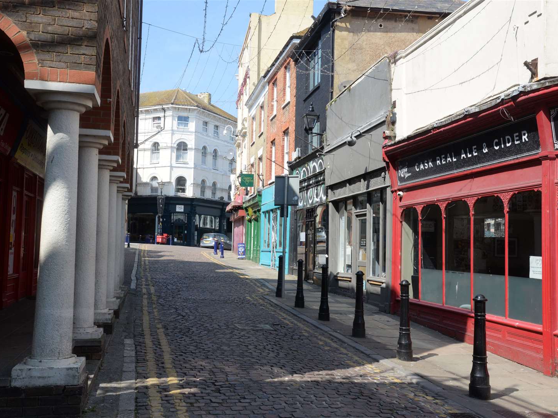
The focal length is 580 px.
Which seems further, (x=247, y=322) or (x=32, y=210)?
(x=32, y=210)

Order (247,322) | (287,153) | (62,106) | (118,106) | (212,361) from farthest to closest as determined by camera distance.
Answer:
(287,153) > (247,322) > (118,106) > (212,361) > (62,106)

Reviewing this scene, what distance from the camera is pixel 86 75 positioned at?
18.5 feet

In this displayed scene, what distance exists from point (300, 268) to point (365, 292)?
7.66 feet

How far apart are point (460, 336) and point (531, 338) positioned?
2.14 meters

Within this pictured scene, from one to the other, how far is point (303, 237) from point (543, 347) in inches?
559

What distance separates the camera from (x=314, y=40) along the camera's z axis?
21.2 metres

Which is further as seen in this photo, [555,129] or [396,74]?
[396,74]

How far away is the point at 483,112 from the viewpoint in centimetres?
930

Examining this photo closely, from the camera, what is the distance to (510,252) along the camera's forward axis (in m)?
9.40

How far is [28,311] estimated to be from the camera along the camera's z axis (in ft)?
35.6

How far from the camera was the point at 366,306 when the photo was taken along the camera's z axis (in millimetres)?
14675

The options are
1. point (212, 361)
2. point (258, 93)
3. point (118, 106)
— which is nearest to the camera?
point (212, 361)

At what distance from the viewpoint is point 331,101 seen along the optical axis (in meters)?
18.6

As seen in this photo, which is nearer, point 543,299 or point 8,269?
point 543,299

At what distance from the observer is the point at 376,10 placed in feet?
62.4

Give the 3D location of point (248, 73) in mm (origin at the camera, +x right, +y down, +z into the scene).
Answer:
(-1977, -8691, 37154)

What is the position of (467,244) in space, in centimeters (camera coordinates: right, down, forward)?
(352, 66, 1085)

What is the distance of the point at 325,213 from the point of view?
19.3 metres

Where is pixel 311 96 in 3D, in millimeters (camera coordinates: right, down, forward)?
(1220, -4181, 21580)

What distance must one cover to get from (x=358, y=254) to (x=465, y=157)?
6.28 m

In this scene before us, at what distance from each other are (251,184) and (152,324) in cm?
2272

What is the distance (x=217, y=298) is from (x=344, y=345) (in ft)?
19.6
